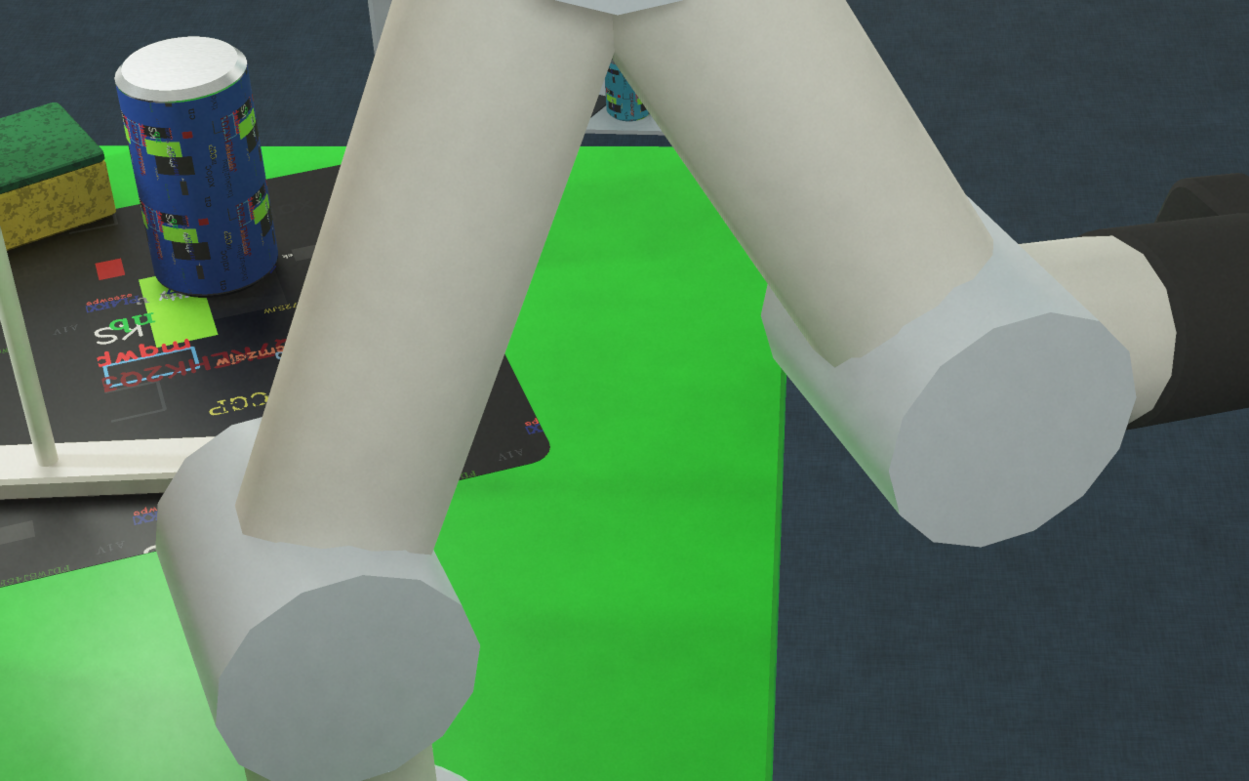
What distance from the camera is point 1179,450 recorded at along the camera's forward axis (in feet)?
7.817

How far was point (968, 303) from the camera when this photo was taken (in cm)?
62.4

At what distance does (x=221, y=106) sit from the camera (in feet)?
3.500

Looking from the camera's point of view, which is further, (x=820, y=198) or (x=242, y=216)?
(x=242, y=216)

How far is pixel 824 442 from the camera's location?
242.3 centimetres

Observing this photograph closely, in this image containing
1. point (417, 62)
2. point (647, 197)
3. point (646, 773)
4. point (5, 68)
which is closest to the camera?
point (417, 62)

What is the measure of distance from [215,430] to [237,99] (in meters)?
0.170

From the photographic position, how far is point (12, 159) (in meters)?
1.174

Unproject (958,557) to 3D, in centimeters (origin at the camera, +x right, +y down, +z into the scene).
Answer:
(35.0, 17.5, 225.2)

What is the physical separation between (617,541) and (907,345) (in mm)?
346

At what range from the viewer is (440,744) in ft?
2.804

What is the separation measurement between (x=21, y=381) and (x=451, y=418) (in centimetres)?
39.9

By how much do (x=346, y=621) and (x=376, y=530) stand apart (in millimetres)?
28

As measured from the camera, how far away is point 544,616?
0.913 m

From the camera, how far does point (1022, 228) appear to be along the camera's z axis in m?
2.771

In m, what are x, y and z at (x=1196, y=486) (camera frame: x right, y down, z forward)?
(0.620, 0.104, 2.330)

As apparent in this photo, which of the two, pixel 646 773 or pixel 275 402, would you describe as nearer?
pixel 275 402
